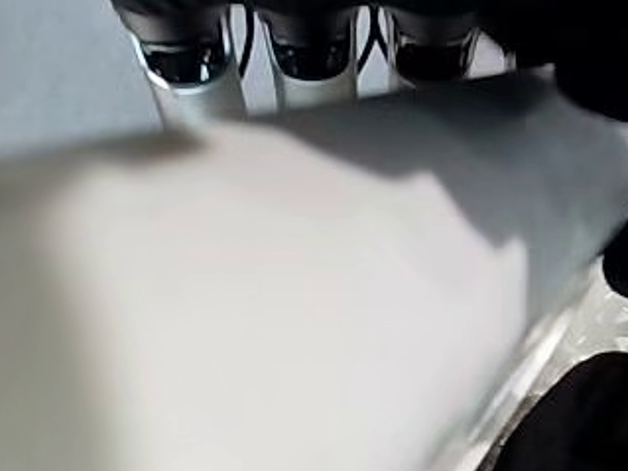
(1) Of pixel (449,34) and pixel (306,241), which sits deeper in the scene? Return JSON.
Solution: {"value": "pixel (449,34)"}
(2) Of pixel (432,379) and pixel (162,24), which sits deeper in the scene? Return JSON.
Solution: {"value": "pixel (162,24)"}
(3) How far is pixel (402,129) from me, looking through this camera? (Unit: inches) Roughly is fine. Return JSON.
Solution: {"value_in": 3}
